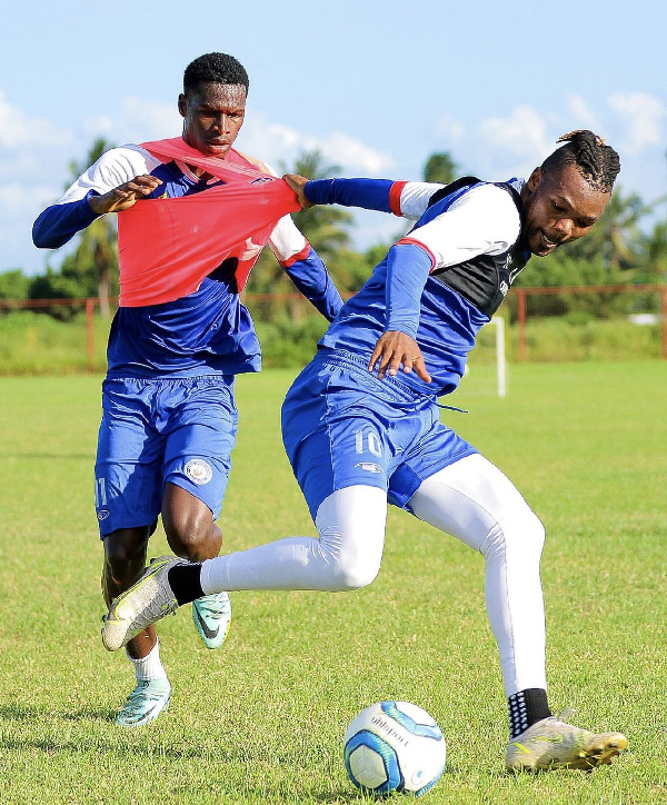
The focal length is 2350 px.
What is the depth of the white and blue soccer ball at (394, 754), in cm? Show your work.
Endpoints: (343, 748), (446, 748)
Physical size ~ 32.7 cm
Size in pixels = 446 - 343 = 103 px
Distance from the camera = focal length * physical size / size in pixels = 2350 * 32.7 / 103 = 746.1 cm
